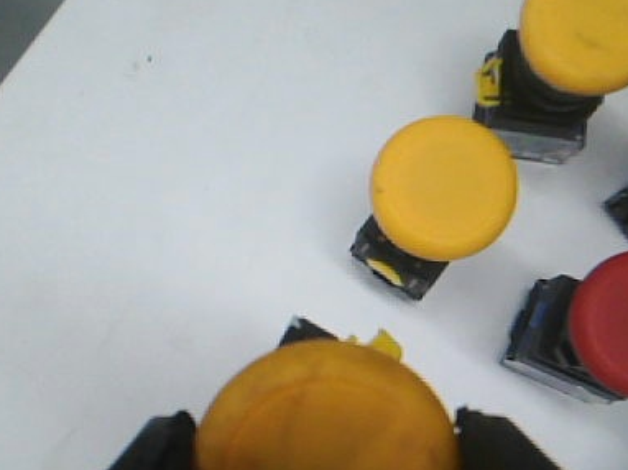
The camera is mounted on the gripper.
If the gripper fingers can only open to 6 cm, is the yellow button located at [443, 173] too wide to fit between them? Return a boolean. False
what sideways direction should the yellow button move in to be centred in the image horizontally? left
